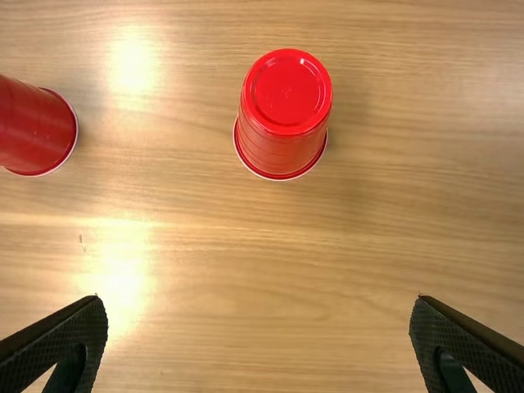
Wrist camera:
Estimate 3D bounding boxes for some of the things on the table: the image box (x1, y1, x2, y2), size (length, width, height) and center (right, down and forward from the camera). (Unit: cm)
red plastic cup: [233, 49, 332, 180]; [7.7, 7.6, 11.5]; [1.8, -5.6, 27.4] cm

